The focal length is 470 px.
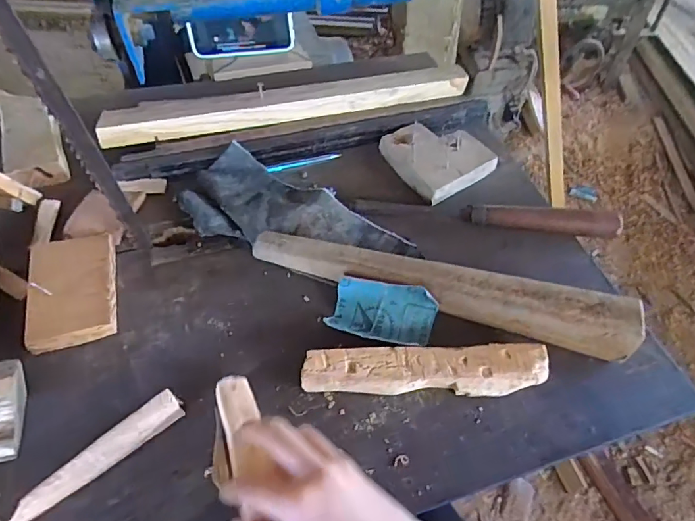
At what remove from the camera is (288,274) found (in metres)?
0.480

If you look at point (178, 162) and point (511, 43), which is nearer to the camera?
point (178, 162)

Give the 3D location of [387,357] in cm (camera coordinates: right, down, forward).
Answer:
(3.5, 8.3, 39.8)

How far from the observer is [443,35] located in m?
1.220

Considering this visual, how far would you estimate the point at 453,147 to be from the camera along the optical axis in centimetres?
57.2

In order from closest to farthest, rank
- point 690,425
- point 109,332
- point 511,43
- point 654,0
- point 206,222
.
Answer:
point 109,332
point 206,222
point 690,425
point 511,43
point 654,0

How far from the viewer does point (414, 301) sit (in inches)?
17.47

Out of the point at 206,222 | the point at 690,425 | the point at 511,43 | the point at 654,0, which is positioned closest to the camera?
the point at 206,222

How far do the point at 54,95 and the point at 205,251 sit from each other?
198mm

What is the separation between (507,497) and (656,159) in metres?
1.429

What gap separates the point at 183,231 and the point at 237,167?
0.339ft

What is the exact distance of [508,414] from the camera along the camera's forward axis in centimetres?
38.4

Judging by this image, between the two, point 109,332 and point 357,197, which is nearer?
point 109,332

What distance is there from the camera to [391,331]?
0.438 meters

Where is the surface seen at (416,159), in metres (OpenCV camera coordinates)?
(0.083, -0.121, 0.554)

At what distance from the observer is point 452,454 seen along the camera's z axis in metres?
0.365

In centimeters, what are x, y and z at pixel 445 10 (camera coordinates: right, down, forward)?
(25.2, -64.2, 118.0)

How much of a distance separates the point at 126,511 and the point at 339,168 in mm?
414

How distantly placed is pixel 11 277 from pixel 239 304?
0.728 ft

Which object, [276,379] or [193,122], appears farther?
[193,122]

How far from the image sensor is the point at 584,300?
1.312 ft

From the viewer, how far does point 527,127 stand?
5.631ft

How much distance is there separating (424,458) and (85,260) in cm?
36.3
